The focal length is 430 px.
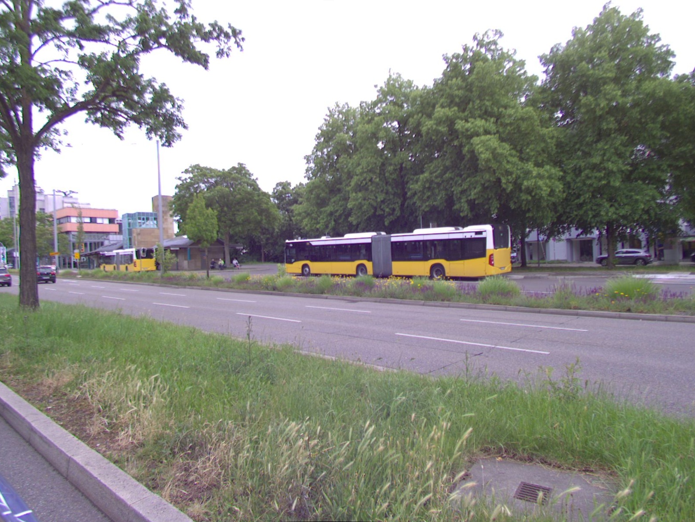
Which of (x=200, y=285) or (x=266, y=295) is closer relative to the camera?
(x=266, y=295)

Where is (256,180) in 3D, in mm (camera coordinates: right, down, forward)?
(-10779, -9323, 51092)

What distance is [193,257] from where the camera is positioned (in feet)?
183

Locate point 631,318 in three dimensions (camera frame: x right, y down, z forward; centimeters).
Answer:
(738, 146, 1159)

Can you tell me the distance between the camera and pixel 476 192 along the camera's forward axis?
25.8m

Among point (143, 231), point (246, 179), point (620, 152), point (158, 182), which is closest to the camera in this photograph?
point (620, 152)

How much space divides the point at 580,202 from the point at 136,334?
26.4 meters

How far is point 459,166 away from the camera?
27.9 metres

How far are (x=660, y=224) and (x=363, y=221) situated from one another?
2019cm

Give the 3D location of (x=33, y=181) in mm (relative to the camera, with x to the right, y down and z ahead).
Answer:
(-8362, -2060, 11219)

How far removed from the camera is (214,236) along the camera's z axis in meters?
28.3

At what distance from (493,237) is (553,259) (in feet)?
122

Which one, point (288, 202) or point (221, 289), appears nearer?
point (221, 289)

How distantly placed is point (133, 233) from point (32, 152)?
6203 centimetres

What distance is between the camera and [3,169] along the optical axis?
16.0 meters

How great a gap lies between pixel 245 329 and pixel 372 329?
2.84 metres

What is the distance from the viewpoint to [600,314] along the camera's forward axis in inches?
472

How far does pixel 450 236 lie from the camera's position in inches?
986

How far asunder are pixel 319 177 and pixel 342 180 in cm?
286

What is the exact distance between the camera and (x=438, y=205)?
3078 centimetres

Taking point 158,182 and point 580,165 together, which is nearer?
point 580,165

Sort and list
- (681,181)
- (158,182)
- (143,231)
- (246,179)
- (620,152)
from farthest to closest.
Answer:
(143,231) → (246,179) → (158,182) → (681,181) → (620,152)

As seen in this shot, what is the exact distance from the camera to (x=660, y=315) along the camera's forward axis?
11.2m
